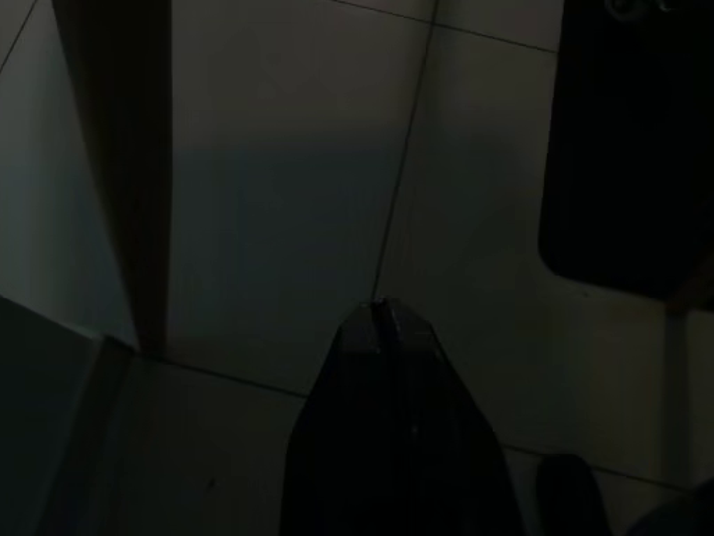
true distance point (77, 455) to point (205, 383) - 14.6 cm
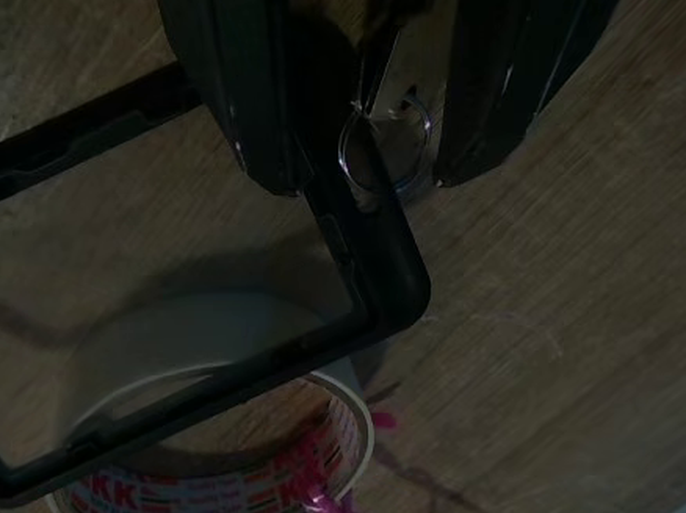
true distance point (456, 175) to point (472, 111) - 1.6 cm
